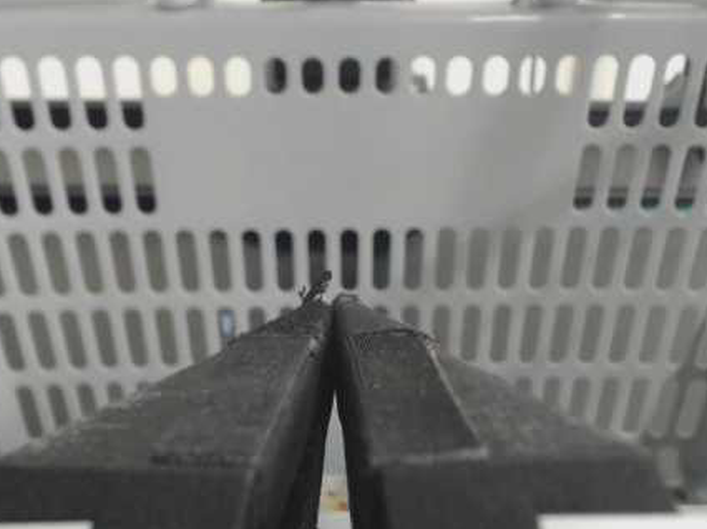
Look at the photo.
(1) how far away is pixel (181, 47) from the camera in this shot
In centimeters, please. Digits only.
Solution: 38.4
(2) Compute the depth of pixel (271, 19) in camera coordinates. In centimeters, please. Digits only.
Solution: 37.9
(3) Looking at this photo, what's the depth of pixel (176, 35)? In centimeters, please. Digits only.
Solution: 38.0
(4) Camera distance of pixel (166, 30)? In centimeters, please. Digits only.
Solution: 37.8
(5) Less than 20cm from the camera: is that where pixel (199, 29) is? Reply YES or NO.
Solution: NO
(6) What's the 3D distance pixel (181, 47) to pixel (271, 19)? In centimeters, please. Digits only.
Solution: 3.4
